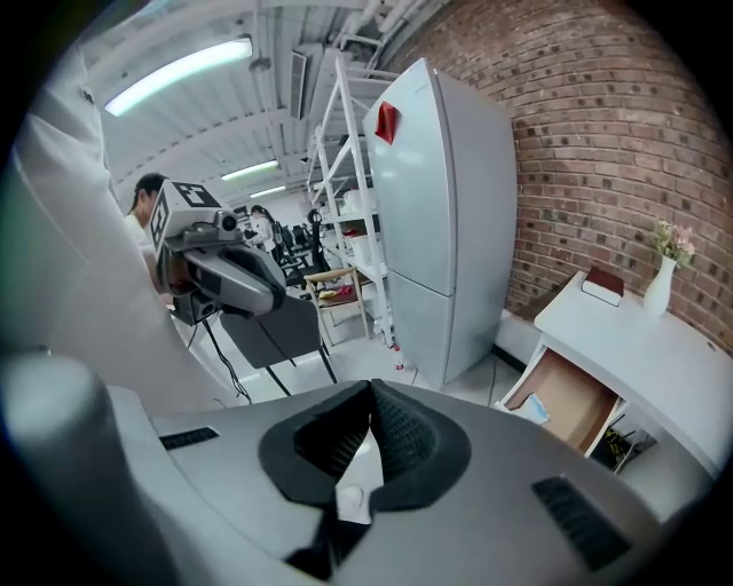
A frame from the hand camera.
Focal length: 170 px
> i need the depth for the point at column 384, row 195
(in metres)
Approximately 0.996 metres
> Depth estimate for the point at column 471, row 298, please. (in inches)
Approximately 34.8 inches
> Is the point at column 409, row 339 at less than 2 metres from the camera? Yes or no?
Yes
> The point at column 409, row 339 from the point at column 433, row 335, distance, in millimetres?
Approximately 355 millimetres
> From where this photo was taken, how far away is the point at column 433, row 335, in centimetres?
Approximately 102.2 centimetres
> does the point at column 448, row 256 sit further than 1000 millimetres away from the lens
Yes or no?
No
